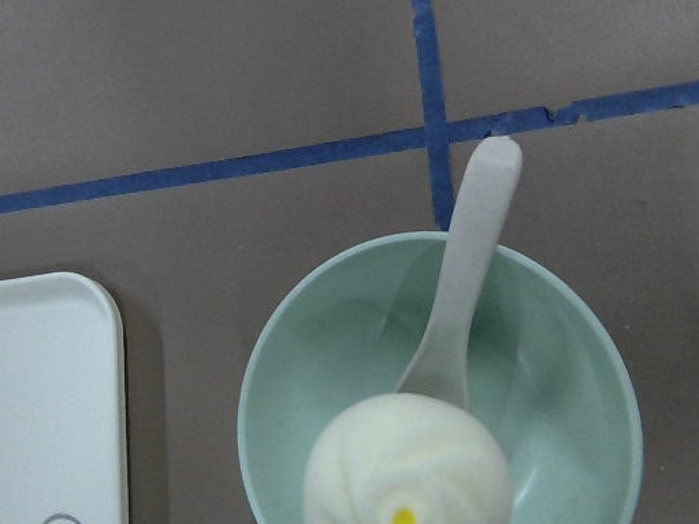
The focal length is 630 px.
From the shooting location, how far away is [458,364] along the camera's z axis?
0.257 m

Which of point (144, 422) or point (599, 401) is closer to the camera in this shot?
point (599, 401)

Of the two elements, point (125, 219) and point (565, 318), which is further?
point (125, 219)

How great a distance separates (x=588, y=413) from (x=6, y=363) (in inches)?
11.39

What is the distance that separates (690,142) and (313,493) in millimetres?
199

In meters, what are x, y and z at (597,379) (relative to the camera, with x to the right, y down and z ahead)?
(0.086, 0.041, 0.218)

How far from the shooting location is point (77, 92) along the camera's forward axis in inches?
13.69

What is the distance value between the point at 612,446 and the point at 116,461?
225 mm

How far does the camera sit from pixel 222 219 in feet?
1.024

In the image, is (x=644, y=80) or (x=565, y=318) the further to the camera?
(x=644, y=80)

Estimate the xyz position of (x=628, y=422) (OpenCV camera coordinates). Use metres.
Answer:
(0.090, 0.052, 0.204)

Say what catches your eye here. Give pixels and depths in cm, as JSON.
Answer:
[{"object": "bowl", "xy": [577, 379], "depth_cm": 22.8}, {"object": "bun", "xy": [406, 478], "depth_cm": 16.4}]

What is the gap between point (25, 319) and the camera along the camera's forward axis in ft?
1.106

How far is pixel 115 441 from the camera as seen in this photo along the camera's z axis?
310 mm

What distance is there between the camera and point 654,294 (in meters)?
0.249

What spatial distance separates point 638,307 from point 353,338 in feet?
0.375

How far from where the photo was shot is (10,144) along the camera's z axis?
357 millimetres

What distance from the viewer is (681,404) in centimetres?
24.2
